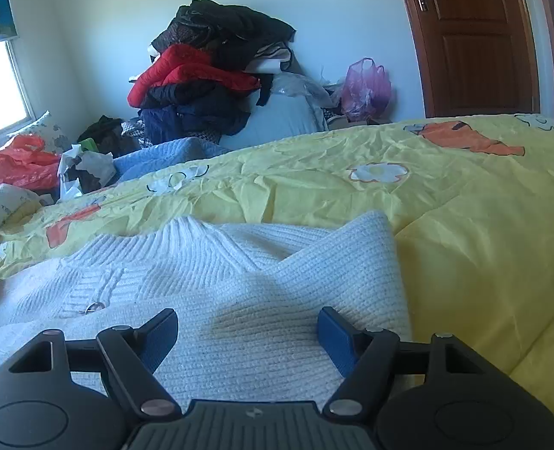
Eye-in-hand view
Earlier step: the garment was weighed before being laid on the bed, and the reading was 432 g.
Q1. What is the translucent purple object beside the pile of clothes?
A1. A plastic bag

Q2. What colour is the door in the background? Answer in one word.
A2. Brown

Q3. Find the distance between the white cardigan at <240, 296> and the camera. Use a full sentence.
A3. From the look of it, the white cardigan at <240, 296> is 0.17 m from the camera.

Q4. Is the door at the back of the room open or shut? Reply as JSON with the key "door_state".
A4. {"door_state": "shut"}

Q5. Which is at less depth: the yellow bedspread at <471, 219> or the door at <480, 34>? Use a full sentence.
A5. In the depth comparison of the yellow bedspread at <471, 219> and the door at <480, 34>, the closer one is the yellow bedspread.

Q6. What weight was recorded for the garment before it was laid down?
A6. The garment's recorded weight was 432 g.

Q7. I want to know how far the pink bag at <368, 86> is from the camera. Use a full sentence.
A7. The distance from the camera to the pink bag at <368, 86> is 1.60 m.

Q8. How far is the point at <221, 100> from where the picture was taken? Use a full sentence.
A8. The picture puts the point at <221, 100> at a depth of 1.44 m.

